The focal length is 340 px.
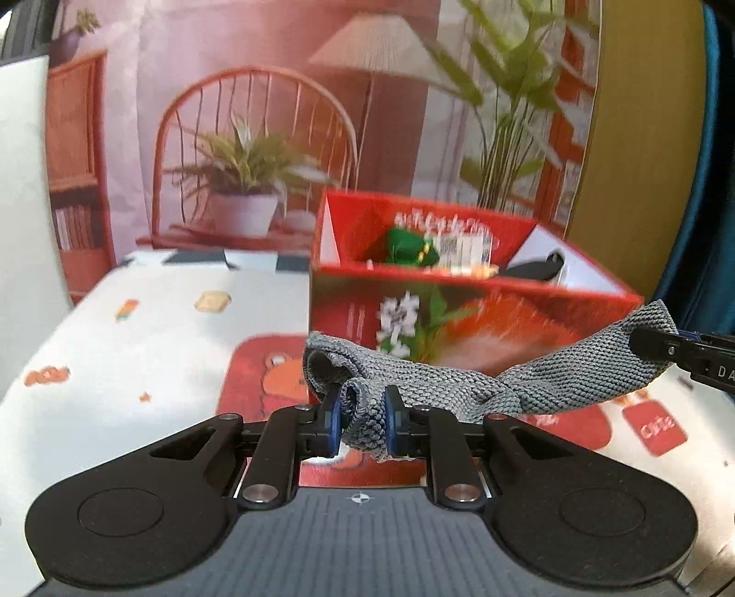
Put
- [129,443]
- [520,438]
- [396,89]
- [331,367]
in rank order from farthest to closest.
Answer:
[396,89], [129,443], [331,367], [520,438]

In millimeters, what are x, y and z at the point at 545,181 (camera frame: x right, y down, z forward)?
(397, -280, 629)

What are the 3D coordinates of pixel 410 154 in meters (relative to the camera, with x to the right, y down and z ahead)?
(0.093, -0.295, 0.597)

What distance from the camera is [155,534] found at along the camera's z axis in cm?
4.1

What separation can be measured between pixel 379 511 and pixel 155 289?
0.45 meters

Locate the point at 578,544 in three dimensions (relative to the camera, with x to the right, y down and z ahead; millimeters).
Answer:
(37, 39, 39)

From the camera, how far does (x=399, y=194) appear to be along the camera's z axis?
64.2cm

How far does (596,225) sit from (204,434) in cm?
84.6

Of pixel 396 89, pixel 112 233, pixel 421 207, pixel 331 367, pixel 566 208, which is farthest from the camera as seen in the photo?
pixel 566 208

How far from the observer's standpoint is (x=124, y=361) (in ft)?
0.93

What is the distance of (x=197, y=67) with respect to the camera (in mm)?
458

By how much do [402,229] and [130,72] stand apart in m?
0.62

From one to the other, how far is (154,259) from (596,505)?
597 mm

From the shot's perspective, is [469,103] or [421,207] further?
[469,103]

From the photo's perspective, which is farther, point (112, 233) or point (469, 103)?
point (112, 233)

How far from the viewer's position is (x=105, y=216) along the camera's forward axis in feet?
1.88

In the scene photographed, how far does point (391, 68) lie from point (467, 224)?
340mm

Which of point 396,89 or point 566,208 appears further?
point 566,208

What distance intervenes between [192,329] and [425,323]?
253 millimetres

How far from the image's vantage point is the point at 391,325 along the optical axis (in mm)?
238

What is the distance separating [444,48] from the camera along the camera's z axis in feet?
1.58

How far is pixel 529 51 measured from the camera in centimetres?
47.6

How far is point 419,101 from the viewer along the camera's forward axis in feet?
1.77
